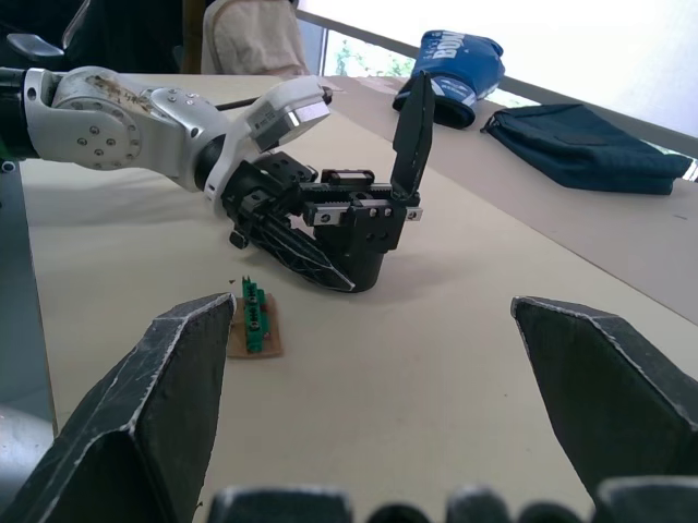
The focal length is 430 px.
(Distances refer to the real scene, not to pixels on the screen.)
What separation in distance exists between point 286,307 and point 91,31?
41.28 inches

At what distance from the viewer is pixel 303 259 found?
0.903ft

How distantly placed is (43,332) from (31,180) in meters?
0.180

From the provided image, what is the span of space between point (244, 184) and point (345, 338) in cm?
11.7

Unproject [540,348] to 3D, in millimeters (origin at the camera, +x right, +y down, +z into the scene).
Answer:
(41, 19, 93)

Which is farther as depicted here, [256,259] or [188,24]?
[188,24]

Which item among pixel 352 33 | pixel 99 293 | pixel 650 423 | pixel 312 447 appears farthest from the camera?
pixel 352 33

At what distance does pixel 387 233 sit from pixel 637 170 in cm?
42.5

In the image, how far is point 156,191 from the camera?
14.01 inches

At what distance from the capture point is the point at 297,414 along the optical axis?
0.665 feet

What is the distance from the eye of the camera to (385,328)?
0.263 meters

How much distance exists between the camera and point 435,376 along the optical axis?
0.237 metres

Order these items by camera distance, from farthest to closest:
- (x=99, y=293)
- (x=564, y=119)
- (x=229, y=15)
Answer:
1. (x=229, y=15)
2. (x=564, y=119)
3. (x=99, y=293)

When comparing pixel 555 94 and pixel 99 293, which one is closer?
pixel 99 293

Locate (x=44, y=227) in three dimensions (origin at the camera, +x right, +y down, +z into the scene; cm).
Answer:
(-21.0, -2.3, 29.0)

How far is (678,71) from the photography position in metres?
0.737

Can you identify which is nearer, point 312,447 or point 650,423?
point 650,423

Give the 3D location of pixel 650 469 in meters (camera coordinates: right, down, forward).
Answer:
(0.044, 0.031, 0.063)

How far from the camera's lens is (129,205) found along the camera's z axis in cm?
33.1

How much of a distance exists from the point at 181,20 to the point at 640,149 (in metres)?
0.922

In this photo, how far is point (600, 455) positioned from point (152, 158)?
30.4cm

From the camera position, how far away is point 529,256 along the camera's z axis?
1.200 ft

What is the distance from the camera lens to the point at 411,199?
0.854ft
